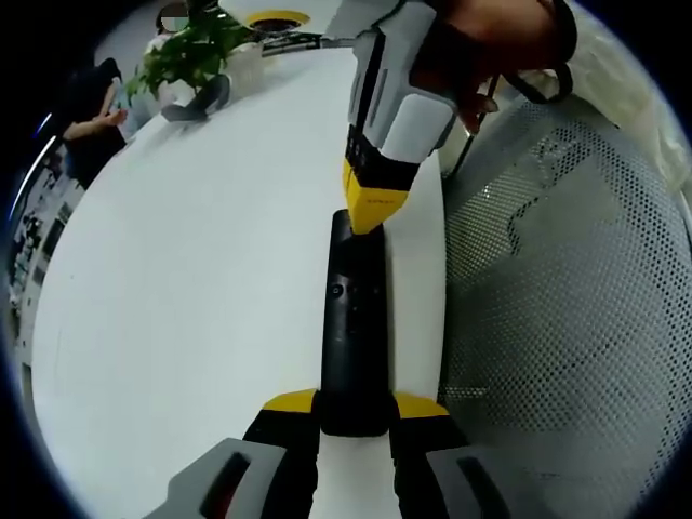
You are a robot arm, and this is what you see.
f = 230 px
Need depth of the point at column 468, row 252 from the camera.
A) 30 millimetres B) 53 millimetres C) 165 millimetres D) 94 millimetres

C

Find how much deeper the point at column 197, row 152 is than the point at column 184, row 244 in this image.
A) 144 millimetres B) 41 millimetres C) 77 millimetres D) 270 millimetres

C

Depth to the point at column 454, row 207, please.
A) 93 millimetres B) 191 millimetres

B

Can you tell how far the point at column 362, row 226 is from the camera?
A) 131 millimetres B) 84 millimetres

A

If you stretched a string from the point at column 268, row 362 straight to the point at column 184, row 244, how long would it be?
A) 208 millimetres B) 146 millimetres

B

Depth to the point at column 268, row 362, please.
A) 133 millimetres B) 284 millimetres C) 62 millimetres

A

